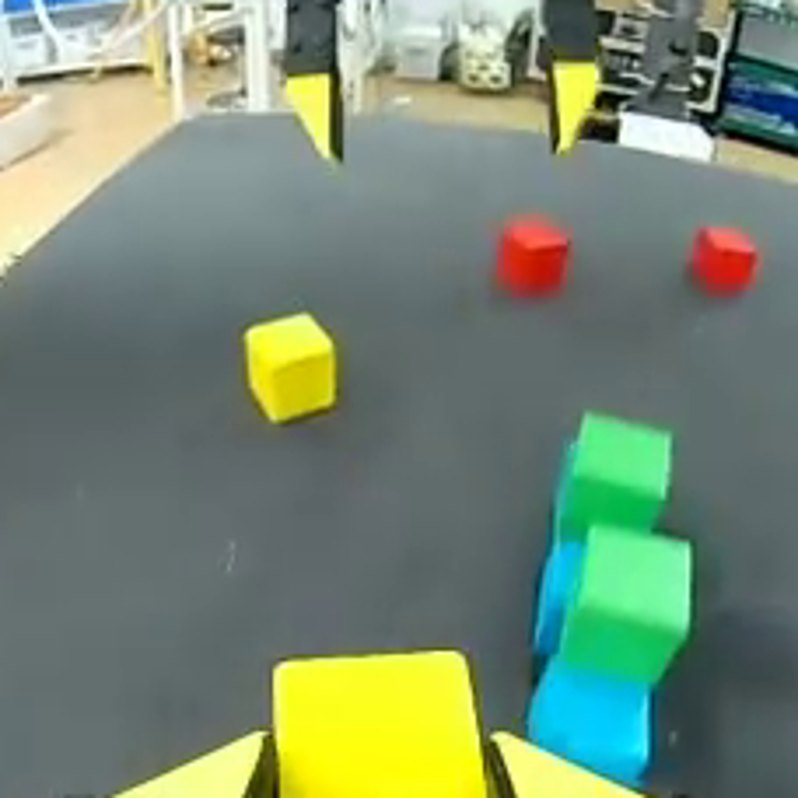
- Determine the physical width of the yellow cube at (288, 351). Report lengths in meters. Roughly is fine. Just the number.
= 0.04
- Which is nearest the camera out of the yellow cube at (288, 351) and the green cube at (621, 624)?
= green cube
